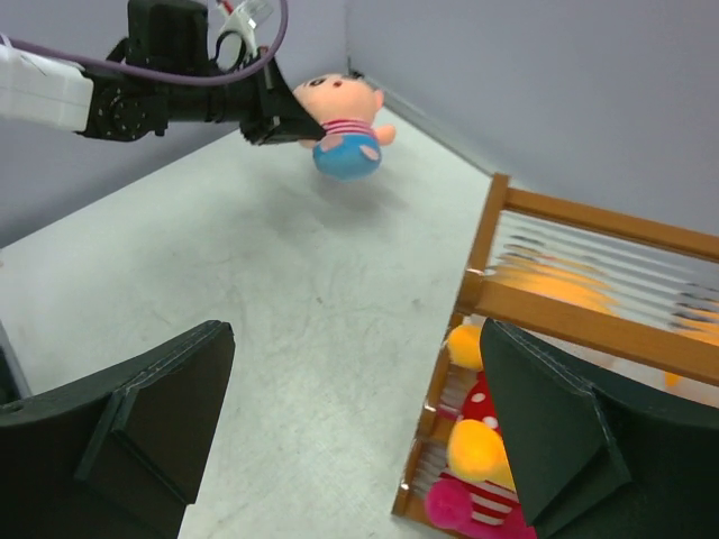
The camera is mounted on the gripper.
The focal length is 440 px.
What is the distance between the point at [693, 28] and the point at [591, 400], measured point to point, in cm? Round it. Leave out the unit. 54
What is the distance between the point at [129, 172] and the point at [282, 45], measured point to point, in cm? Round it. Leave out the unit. 35
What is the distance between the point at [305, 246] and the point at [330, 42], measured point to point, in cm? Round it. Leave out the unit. 46
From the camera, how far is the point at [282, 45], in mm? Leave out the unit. 795
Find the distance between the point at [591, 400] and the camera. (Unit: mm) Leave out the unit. 78
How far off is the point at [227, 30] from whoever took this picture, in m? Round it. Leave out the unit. 0.49
